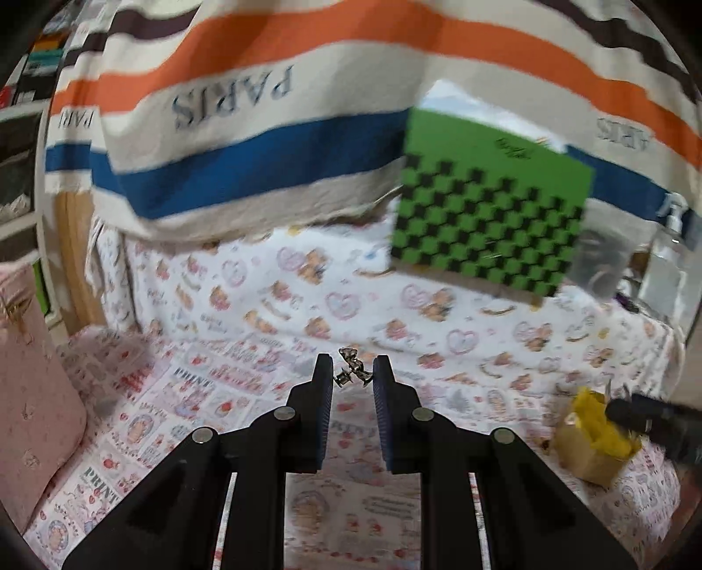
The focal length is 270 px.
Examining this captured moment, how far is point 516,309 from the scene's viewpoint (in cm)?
23.9

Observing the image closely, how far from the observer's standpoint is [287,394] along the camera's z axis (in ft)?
0.81

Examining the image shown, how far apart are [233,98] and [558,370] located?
1.564ft

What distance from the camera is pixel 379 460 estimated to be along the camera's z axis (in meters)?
0.19

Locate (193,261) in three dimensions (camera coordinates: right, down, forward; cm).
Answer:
(-19.8, -3.9, 30.0)

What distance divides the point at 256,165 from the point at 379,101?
134 millimetres

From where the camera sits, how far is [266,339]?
320 millimetres

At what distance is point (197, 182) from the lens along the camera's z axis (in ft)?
0.74

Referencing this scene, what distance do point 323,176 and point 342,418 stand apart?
229mm

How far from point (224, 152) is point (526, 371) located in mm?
412

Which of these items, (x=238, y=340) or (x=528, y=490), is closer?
(x=528, y=490)

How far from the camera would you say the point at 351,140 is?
0.23 metres

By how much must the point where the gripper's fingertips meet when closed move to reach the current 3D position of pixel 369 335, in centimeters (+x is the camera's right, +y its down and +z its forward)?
(2.2, 1.1, 15.4)

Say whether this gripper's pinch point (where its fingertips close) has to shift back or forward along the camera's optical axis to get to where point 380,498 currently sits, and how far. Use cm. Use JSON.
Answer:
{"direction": "forward", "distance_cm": 2.6}

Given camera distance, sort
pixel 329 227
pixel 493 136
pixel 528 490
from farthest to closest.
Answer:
pixel 329 227
pixel 493 136
pixel 528 490

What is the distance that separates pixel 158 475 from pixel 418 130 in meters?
0.24

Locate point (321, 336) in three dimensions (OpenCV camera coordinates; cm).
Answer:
(-3.1, 4.9, 30.0)

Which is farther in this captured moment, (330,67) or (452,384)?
(452,384)

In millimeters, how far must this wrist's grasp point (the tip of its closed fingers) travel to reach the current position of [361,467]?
116

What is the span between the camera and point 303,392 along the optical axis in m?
0.09

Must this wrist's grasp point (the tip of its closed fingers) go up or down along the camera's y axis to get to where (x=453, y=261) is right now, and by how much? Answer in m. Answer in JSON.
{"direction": "up", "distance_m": 0.061}

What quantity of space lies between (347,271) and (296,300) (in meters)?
0.07

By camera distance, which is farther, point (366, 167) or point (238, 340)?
point (238, 340)

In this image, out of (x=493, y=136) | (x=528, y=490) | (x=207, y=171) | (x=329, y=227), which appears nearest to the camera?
(x=528, y=490)

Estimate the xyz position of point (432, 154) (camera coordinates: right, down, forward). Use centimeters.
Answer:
(6.4, -10.6, 18.1)

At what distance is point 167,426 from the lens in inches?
7.20

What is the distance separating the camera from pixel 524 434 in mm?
215
